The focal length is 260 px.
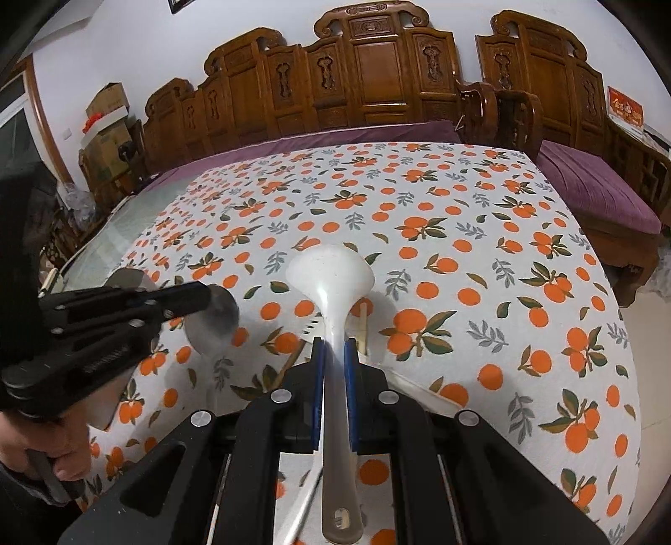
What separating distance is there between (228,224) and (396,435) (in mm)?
395

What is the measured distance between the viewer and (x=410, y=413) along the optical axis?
0.231 feet

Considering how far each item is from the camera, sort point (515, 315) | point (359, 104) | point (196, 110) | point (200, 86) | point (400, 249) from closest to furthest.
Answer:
point (515, 315) → point (400, 249) → point (359, 104) → point (200, 86) → point (196, 110)

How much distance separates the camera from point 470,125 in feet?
2.00

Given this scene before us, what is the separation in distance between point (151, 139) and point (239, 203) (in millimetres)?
1813

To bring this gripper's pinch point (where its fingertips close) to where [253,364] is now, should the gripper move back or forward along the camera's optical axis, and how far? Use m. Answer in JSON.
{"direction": "forward", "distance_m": 0.079}

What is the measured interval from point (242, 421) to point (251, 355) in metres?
0.16

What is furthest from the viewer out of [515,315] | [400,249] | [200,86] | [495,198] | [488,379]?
[200,86]

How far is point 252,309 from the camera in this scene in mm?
250

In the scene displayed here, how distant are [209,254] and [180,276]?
0.175 ft

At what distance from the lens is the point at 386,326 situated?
0.21 m

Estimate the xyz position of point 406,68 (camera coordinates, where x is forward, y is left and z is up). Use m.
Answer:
(0.788, -0.311, 0.918)

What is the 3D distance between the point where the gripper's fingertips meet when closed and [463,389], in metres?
0.10

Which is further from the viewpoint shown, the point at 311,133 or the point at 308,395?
the point at 311,133

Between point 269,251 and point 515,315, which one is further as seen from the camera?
point 269,251

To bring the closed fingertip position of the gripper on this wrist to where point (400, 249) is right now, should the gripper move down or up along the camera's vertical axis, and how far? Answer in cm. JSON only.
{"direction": "up", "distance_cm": 7.2}

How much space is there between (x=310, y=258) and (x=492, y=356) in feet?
0.51

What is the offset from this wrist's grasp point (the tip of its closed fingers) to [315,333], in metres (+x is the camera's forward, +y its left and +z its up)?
(0.089, 0.017, -0.007)

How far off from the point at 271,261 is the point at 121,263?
1.331ft

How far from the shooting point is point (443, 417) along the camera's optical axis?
2.84 inches

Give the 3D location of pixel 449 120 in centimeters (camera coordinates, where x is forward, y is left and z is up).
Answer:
(86.2, -49.2, 69.0)

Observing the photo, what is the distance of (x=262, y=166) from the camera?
544 mm

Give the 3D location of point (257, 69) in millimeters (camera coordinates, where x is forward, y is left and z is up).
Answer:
(952, 396, 1103)

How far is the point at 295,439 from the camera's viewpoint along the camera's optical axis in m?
0.06

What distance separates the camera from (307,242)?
30.4 cm

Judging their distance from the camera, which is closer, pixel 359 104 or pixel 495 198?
pixel 495 198

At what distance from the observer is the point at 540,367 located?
0.15 m
